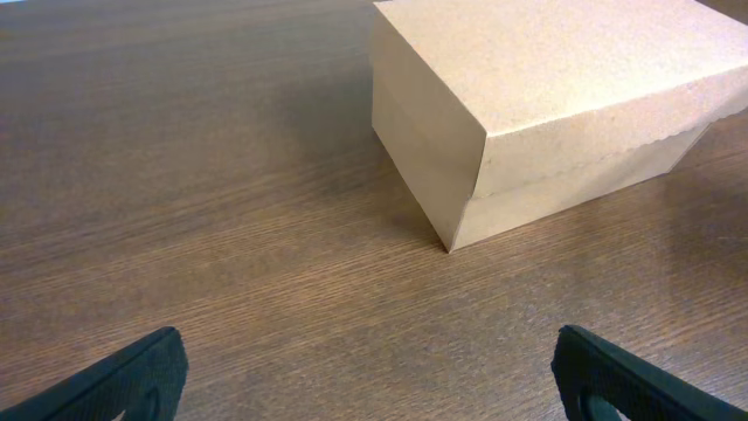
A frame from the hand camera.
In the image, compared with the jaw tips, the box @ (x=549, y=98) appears higher.
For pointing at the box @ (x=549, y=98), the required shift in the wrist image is up.
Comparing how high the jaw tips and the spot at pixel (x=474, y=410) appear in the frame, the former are higher.
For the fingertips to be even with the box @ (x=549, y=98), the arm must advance 111 millimetres.
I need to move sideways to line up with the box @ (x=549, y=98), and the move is 83 millimetres right.
